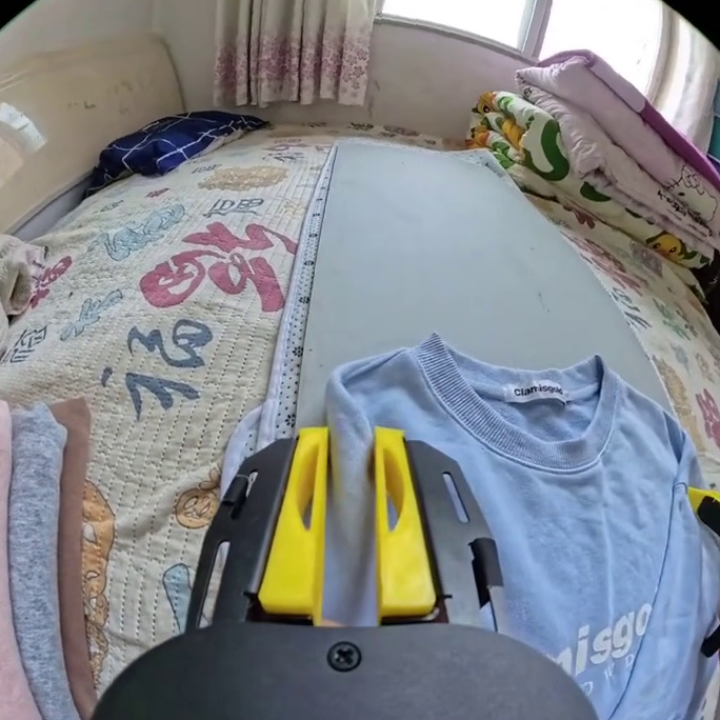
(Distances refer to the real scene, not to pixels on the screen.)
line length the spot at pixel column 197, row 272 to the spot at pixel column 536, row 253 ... 22.1 in.
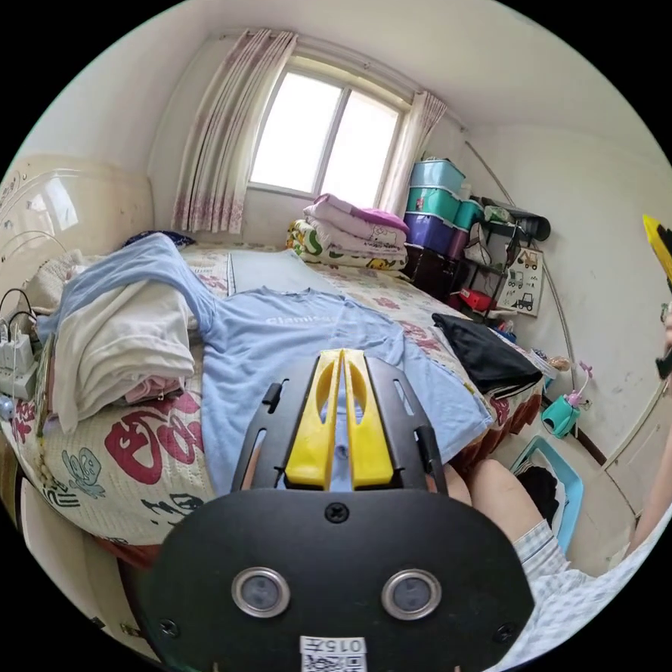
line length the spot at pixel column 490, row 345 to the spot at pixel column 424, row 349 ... 12.0 in.
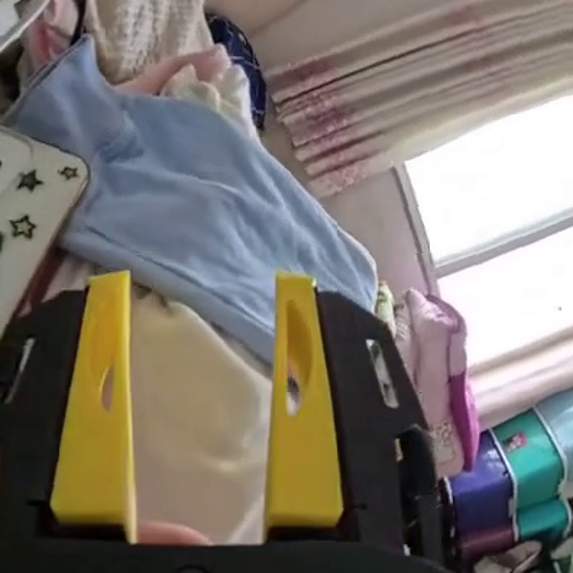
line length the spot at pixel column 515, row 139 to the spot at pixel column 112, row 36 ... 107.1 in.
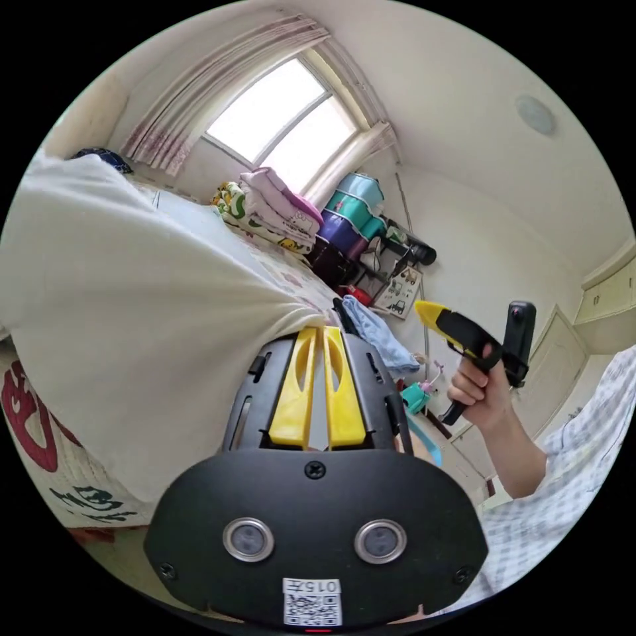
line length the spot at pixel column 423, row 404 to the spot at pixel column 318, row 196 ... 119.0 in.
